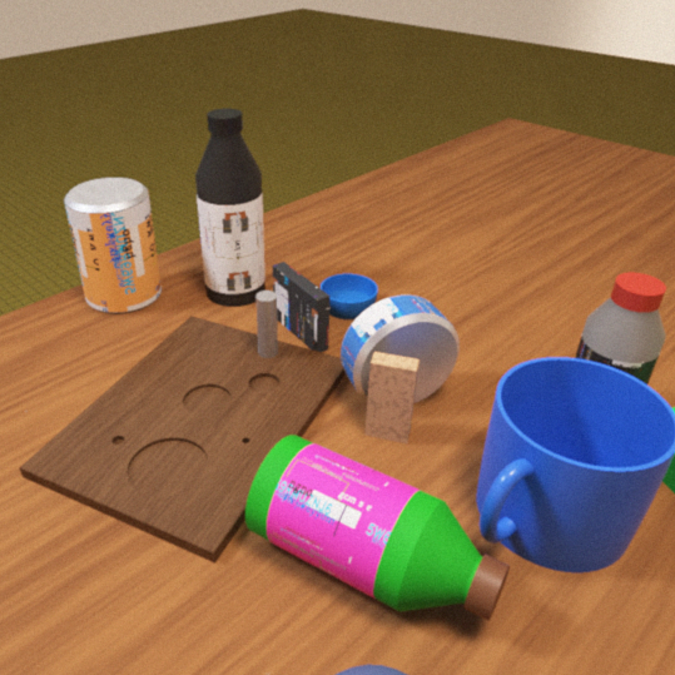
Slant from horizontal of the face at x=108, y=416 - 0 degrees
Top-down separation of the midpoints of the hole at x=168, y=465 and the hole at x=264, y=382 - 4.3 in
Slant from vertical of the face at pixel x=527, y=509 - 1 degree
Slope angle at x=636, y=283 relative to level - 0 degrees
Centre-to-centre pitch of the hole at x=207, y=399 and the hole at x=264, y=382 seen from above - 1.9 in
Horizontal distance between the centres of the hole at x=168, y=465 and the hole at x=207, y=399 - 2.9 in
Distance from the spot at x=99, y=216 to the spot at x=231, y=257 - 4.7 in
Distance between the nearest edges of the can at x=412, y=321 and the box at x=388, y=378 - 0.3 in
